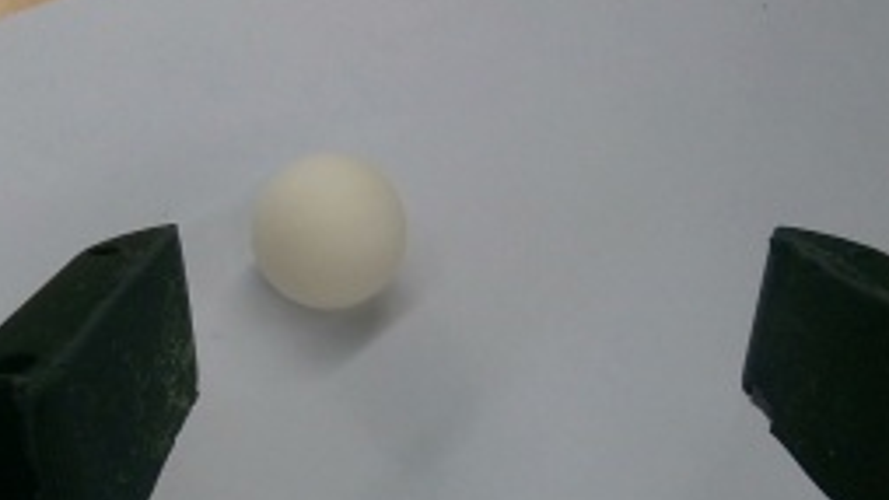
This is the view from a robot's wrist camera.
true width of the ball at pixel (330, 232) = 0.037 metres
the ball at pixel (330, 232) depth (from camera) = 0.182 metres
